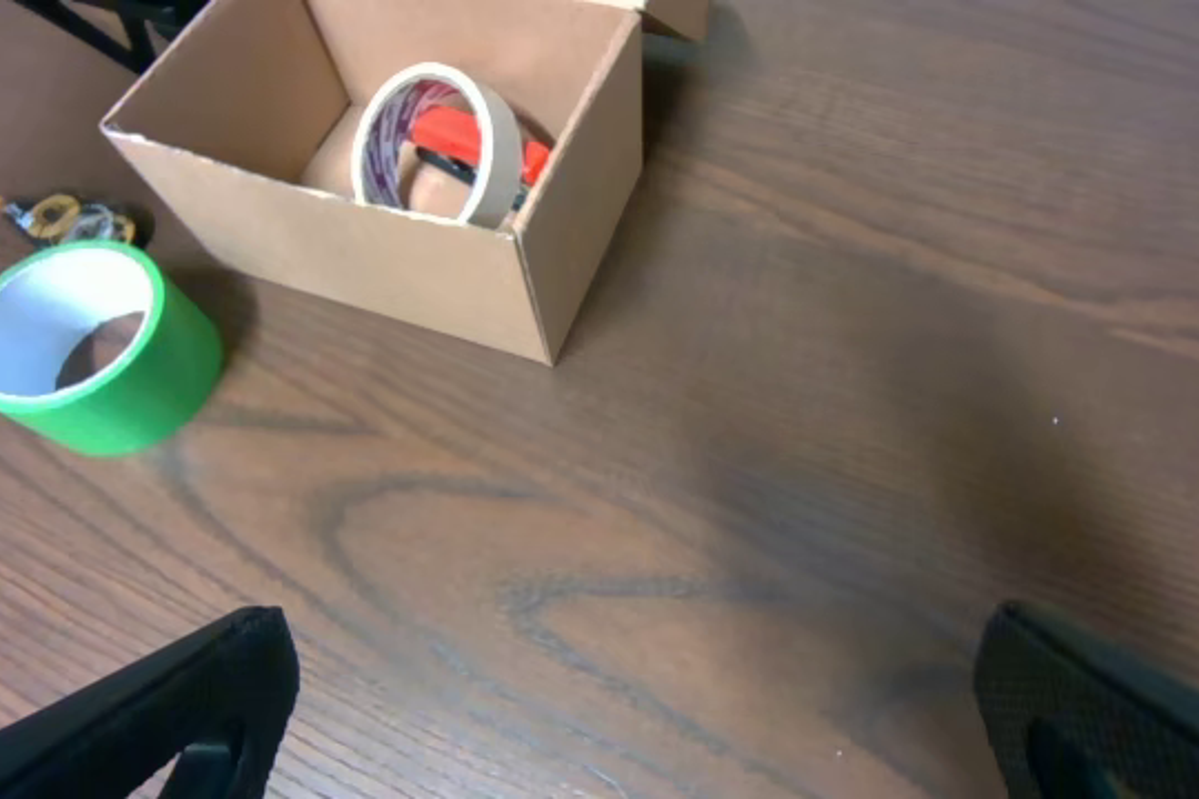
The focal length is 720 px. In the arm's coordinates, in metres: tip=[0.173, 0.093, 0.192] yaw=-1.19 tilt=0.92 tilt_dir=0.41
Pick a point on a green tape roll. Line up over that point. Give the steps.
Green tape roll: pixel (92, 280)
Going straight down, the gripper lands at: (653, 741)
Error right in the image ≈ -0.270 m
Error up in the image ≈ 0.198 m
Image right, in the arm's axes = (cos(yaw), sin(yaw)) = (cos(-1.19), sin(-1.19)) = (0.372, -0.928)
Image up, in the arm's axes = (-sin(yaw), cos(yaw)) = (0.928, 0.372)
Move = error right · image right + error up · image up = -0.270 · (0.372, -0.928) + 0.198 · (0.928, 0.372) = (0.083, 0.324) m
New position = tip + move = (0.173, 0.093) + (0.083, 0.324) = (0.256, 0.417) m
Length of the move = √(0.083² + 0.324²) = 0.334 m
Lined up to begin with (within 0.02 m)? 0.334 ≥ 0.02, so no
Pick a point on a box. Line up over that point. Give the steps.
Box: pixel (229, 125)
Going straight down, the gripper lands at: (653, 741)
Error right in the image ≈ -0.205 m
Error up in the image ≈ 0.271 m
Image right, in the arm's axes = (cos(yaw), sin(yaw)) = (cos(-1.19), sin(-1.19)) = (0.372, -0.928)
Image up, in the arm's axes = (-sin(yaw), cos(yaw)) = (0.928, 0.372)
Move = error right · image right + error up · image up = -0.205 · (0.372, -0.928) + 0.271 · (0.928, 0.372) = (0.175, 0.291) m
New position = tip + move = (0.173, 0.093) + (0.175, 0.291) = (0.348, 0.384) m
Length of the move = √(0.175² + 0.291²) = 0.340 m
Lined up to begin with (within 0.02 m)? 0.340 ≥ 0.02, so no
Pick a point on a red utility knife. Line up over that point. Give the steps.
Red utility knife: pixel (447, 129)
Going straight down, the gripper lands at: (653, 741)
Error right in the image ≈ -0.105 m
Error up in the image ≈ 0.289 m
Image right, in the arm's axes = (cos(yaw), sin(yaw)) = (cos(-1.19), sin(-1.19)) = (0.372, -0.928)
Image up, in the arm's axes = (-sin(yaw), cos(yaw)) = (0.928, 0.372)
Move = error right · image right + error up · image up = -0.105 · (0.372, -0.928) + 0.289 · (0.928, 0.372) = (0.229, 0.205) m
New position = tip + move = (0.173, 0.093) + (0.229, 0.205) = (0.402, 0.298) m
Length of the move = √(0.229² + 0.205²) = 0.307 m
Lined up to begin with (within 0.02 m)? 0.307 ≥ 0.02, so no
